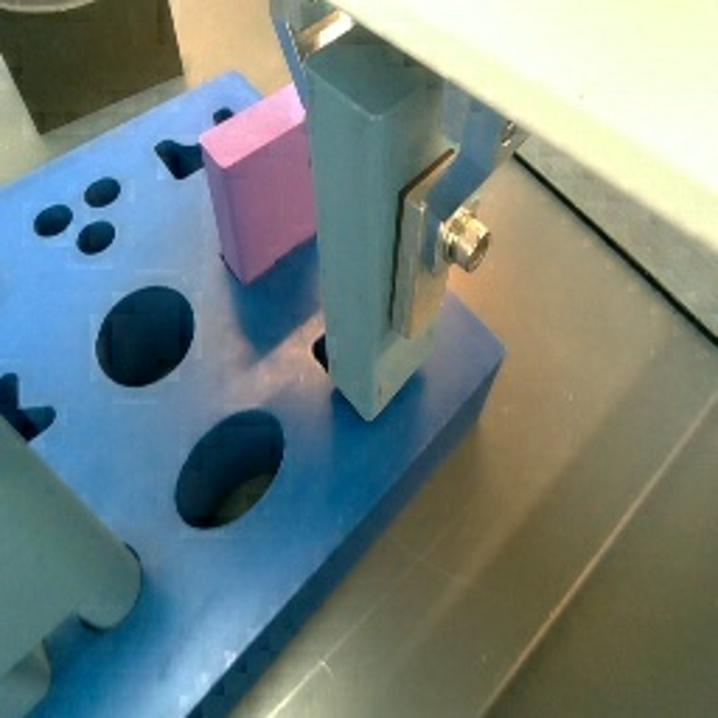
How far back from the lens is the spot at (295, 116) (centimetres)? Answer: 18.5 centimetres.
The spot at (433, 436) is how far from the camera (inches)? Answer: Approximately 7.0 inches.
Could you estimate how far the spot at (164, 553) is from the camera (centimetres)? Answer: Estimated at 15.3 centimetres.
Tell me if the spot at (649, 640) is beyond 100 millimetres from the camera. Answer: yes
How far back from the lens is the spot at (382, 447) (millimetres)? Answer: The camera is 174 millimetres from the spot at (382, 447).
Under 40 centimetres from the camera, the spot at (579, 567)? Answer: yes
